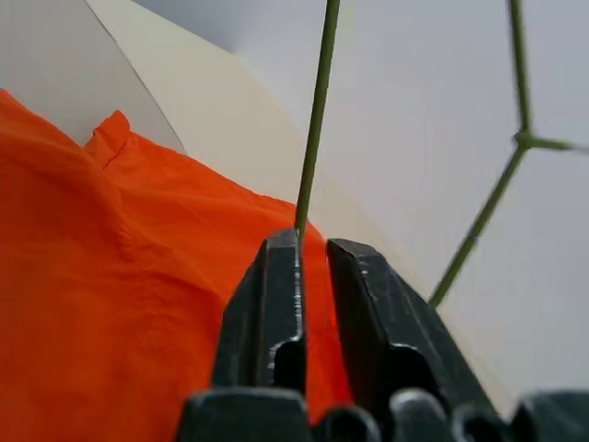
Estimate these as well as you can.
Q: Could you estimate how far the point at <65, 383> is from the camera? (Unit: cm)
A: 14.6cm
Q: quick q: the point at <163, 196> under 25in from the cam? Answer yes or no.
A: yes
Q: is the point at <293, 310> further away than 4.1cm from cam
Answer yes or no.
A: yes
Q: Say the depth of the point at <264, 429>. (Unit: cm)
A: 4.6cm
